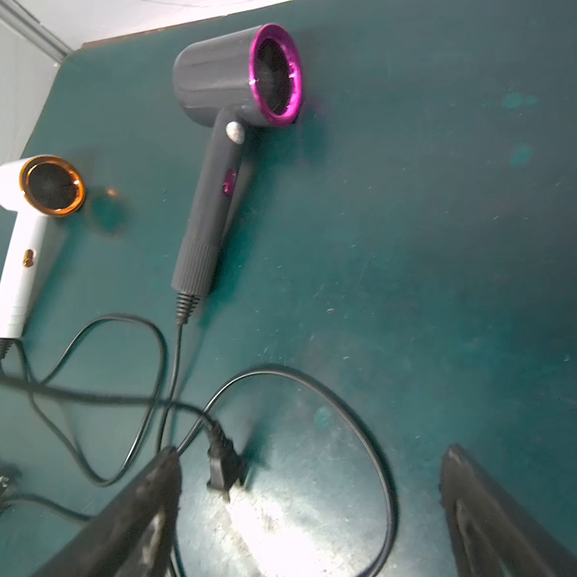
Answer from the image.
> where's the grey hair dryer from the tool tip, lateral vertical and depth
6.8 centimeters left; 11.4 centimeters up; 28.0 centimeters forward
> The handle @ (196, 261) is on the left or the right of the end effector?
left
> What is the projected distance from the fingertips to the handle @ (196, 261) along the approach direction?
approximately 21.3 centimeters
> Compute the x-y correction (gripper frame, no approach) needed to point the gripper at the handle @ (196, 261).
10.4 centimeters left; 3.1 centimeters down
